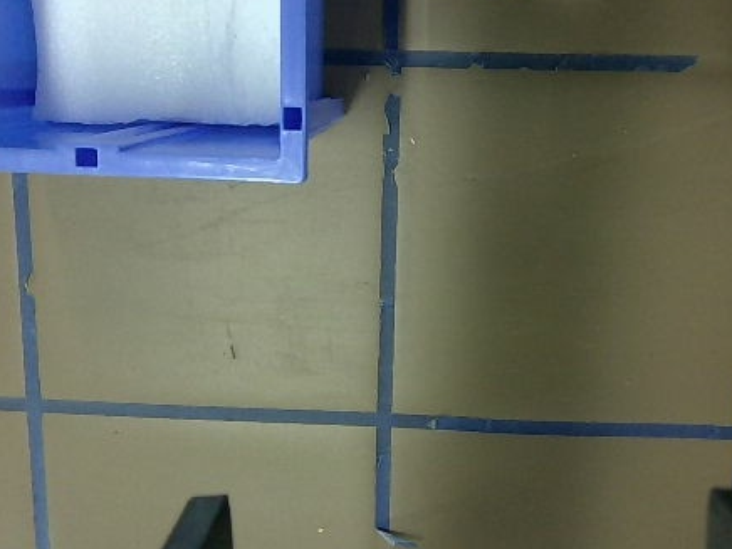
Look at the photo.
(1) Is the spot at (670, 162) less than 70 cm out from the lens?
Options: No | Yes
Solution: Yes
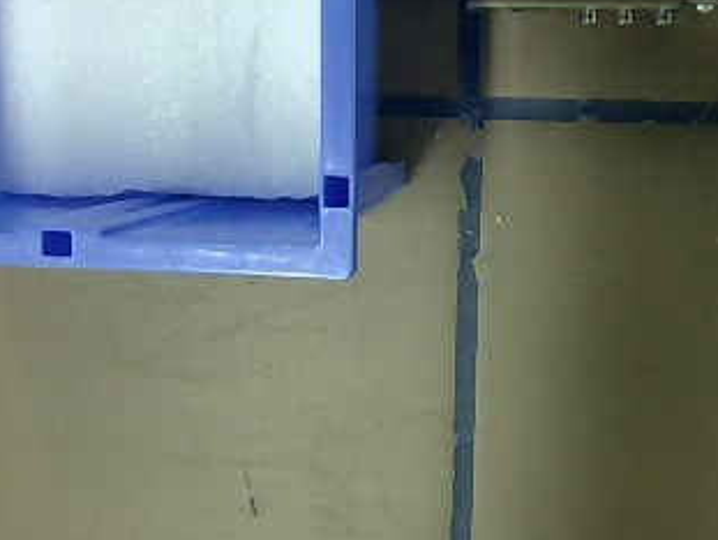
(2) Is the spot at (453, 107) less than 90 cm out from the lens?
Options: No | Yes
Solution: Yes
